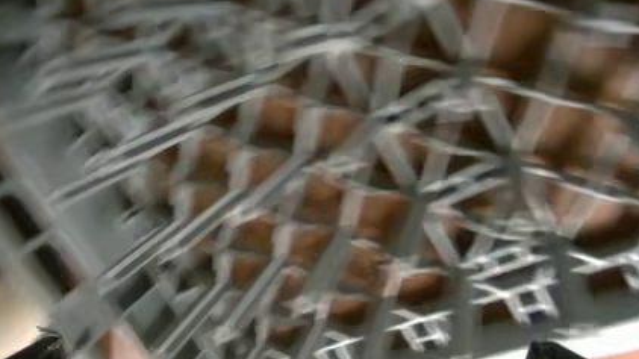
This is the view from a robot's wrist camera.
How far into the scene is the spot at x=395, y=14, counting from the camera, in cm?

25.3 centimetres

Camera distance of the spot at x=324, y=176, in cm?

30.3 centimetres

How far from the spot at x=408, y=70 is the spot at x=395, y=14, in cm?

2.9 centimetres

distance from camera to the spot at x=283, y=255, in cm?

33.2 centimetres

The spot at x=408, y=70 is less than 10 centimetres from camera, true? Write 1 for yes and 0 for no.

0

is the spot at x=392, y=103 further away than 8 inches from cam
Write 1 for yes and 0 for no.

1

